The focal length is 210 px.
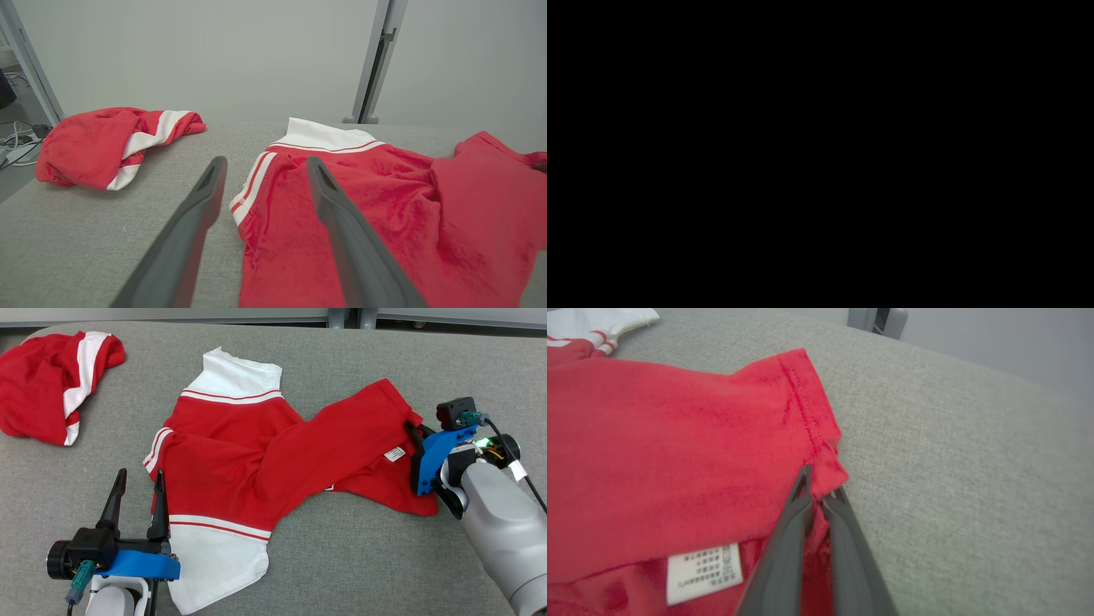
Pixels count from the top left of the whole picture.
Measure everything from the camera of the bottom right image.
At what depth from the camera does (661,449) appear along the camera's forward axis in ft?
0.34

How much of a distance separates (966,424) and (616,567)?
0.654 feet

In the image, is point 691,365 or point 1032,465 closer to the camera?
point 1032,465

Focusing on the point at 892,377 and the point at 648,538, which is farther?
the point at 892,377

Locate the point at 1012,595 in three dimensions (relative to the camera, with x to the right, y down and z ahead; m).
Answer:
(0.088, 0.055, 0.091)

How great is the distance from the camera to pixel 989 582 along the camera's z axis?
0.306 feet

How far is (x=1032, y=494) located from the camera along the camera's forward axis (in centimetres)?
11.4

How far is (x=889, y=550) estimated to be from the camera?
0.10 metres

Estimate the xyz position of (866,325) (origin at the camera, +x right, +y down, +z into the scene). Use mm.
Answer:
(101, -343, 463)

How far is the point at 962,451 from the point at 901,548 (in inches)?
2.87

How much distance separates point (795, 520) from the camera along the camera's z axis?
0.08m

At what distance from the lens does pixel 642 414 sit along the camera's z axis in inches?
4.50

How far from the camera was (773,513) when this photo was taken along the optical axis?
0.10m

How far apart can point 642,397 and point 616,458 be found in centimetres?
4.3

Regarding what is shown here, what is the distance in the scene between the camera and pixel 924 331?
44.2 centimetres

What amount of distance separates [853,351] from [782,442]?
0.11 metres
